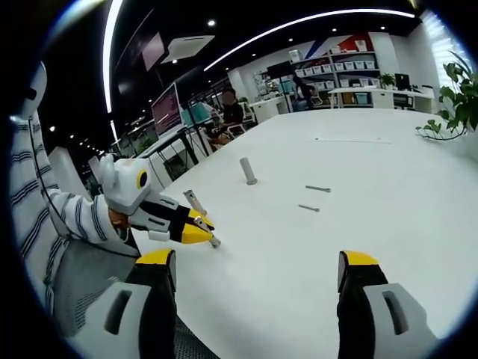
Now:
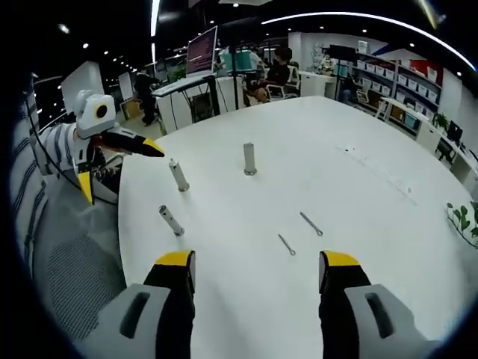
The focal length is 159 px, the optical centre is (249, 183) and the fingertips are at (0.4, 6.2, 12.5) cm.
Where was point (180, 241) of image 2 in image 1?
[219, 250]
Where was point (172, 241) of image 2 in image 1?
[212, 254]
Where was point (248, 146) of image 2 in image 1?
[244, 161]
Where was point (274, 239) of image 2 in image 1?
[297, 209]
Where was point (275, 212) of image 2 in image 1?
[287, 195]
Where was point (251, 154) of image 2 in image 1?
[248, 167]
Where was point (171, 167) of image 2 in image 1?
[187, 196]
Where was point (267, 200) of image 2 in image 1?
[276, 191]
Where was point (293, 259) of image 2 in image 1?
[319, 214]
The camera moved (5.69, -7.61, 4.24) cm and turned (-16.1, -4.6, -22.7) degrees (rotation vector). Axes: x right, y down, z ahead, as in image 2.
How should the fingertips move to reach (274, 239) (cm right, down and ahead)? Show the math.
In image 1: (297, 209)
Lens distortion: small
With the camera's turn undone = (297, 209) rotated by (16.1, 4.6, 22.7) degrees = (305, 184)
Shift in y = 184 - 239 = -55 px
Pixels from centre = 184 - 183 = 1 px
Depth = (focal length × move down - pixels from centre × move ahead) / shift = (159 × (-7.61) - 1 × 4.24) / (-55) = (-1209.99 - 4.24) / (-55) = -1214.23 / (-55) = 22.1 cm
Right of the camera ≈ 3.6 cm
Down from the camera ≈ 8.2 cm
From the fingertips = (right, down, depth) - fingertips = (3.6, 8.2, 22.1) - (0.4, 6.2, 12.5) = (3.2, 2.0, 9.6) cm
Between the fingers? no
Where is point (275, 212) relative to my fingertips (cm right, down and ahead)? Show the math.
In image 1: (287, 195)
Lens distortion: small
With the camera's turn undone = (287, 195) rotated by (16.1, 4.6, 22.7) degrees = (302, 168)
Shift in y = 168 - 212 = -44 px
Pixels from centre = 168 - 183 = -15 px
Depth = (focal length × move down - pixels from centre × move ahead) / shift = (159 × (-7.61) - (-15) × 4.24) / (-44) = (-1209.99 - (-63.6)) / (-44) = -1146.39 / (-44) = 26.1 cm
Right of the camera ≈ 4.4 cm
Down from the camera ≈ 5.0 cm
From the fingertips = (right, down, depth) - fingertips = (4.4, 5.0, 26.1) - (0.4, 6.2, 12.5) = (4.0, -1.2, 13.6) cm
Between the fingers? no
